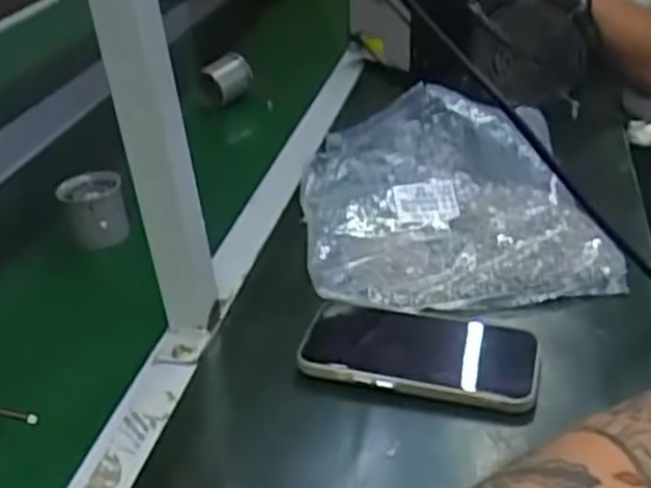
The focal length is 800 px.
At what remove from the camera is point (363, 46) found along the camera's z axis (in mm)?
1011

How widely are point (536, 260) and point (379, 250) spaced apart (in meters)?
0.115

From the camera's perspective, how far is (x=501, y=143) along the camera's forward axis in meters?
0.680

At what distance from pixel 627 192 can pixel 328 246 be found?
0.276 meters

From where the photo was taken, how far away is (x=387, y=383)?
1.619 ft

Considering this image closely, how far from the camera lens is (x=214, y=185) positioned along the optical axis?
1.081 metres

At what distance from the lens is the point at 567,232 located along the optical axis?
0.621m

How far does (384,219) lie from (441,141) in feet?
0.346

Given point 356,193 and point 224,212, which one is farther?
point 224,212

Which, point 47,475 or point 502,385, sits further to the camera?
point 47,475

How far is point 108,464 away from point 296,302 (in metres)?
0.197

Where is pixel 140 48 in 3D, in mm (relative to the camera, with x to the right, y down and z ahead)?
(-105, -111, 451)

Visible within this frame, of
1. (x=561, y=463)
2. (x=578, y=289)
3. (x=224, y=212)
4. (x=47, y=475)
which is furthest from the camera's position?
(x=224, y=212)

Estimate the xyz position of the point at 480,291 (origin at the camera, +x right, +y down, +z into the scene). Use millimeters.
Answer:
(110, 34, 577)

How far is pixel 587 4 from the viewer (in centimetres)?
82.4

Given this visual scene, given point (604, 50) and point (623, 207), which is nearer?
point (623, 207)

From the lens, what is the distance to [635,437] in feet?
1.123

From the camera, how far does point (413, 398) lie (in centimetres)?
49.2

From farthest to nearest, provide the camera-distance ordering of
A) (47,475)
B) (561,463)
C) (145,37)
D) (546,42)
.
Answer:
(546,42) → (47,475) → (145,37) → (561,463)

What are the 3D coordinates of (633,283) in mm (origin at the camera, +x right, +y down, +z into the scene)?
(219, 28, 578)

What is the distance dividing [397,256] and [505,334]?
0.398 feet

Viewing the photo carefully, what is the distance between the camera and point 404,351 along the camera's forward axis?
519 millimetres

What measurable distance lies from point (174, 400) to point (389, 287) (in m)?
0.175
